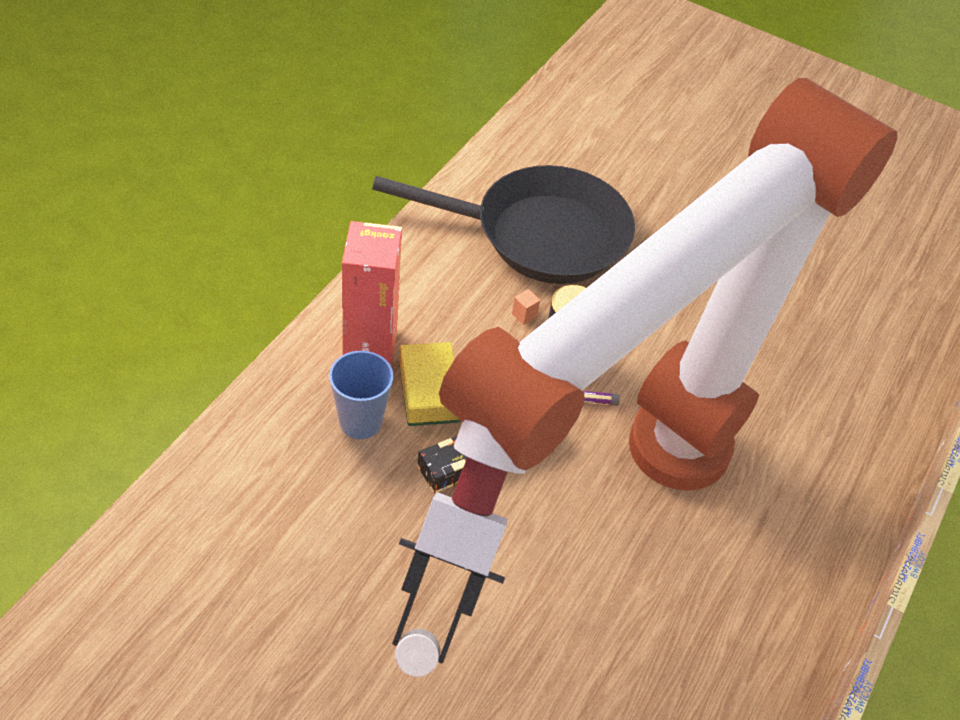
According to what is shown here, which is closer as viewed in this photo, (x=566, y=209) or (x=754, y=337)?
(x=754, y=337)

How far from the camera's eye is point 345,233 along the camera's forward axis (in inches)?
117.78

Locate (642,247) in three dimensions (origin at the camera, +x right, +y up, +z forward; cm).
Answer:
(17.2, 11.9, 125.6)

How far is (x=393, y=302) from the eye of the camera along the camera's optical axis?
1.551 metres

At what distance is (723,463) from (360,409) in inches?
18.99

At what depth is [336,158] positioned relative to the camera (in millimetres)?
3164

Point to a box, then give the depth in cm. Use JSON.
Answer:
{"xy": [371, 288], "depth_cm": 153.3}

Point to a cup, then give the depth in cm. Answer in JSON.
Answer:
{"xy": [361, 384], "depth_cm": 158.8}

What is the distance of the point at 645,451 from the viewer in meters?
1.569

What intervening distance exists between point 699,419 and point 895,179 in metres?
0.788

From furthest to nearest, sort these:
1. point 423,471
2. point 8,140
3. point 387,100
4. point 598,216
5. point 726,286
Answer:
point 387,100 > point 8,140 > point 598,216 > point 423,471 > point 726,286

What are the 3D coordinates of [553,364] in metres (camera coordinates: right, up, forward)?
(0.076, -0.005, 1.227)

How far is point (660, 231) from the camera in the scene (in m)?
1.263

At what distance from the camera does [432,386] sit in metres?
1.600

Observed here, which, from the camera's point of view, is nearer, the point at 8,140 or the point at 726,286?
the point at 726,286

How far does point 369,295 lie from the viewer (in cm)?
154.4

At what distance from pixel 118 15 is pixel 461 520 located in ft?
8.909

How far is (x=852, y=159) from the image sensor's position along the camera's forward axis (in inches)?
47.82

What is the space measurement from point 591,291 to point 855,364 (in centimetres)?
66.3
